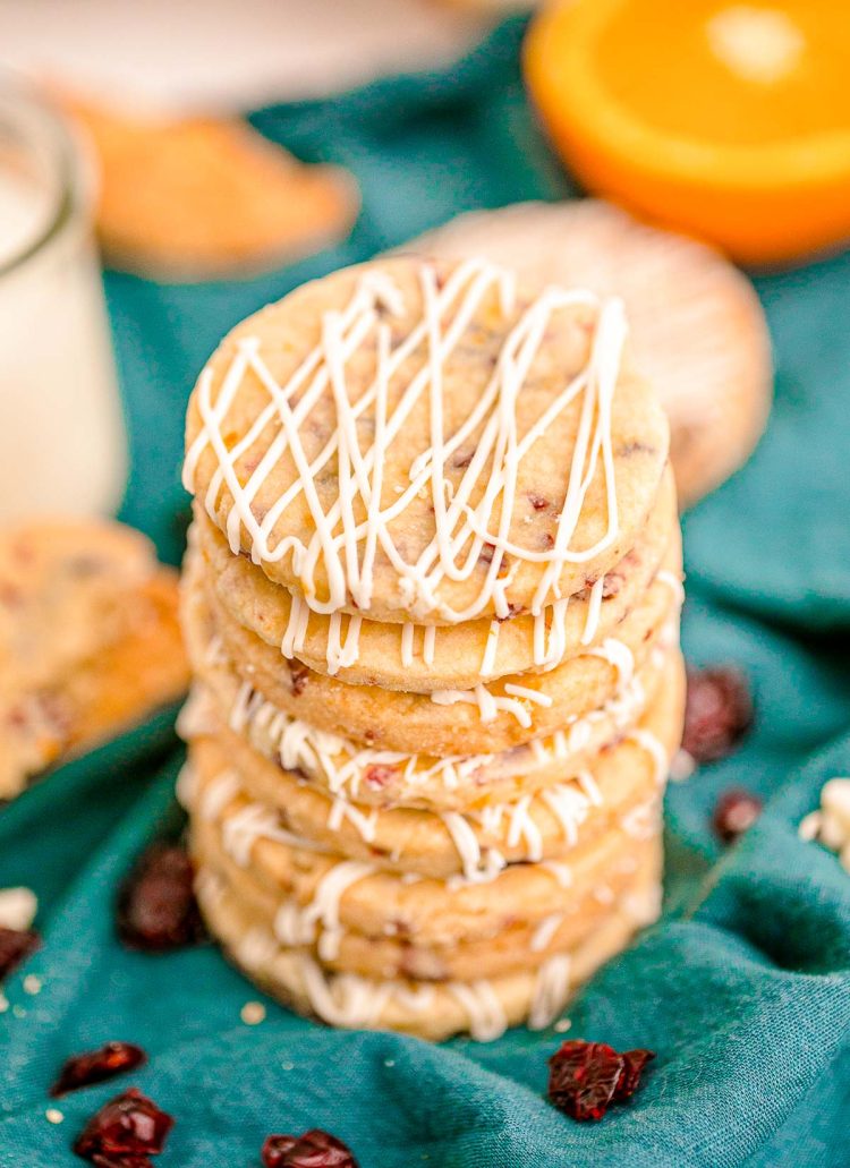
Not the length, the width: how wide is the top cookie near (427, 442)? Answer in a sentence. The top cookie near (427, 442) is roughly 5.2 cm across.
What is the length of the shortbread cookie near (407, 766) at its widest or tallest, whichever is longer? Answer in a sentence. The length of the shortbread cookie near (407, 766) is about 5.6 cm.
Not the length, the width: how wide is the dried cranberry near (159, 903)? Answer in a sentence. Side to side, the width of the dried cranberry near (159, 903) is about 1.0 cm.
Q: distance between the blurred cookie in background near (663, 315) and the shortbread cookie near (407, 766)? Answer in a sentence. Measured point to point, the blurred cookie in background near (663, 315) and the shortbread cookie near (407, 766) are 13.1 cm apart.
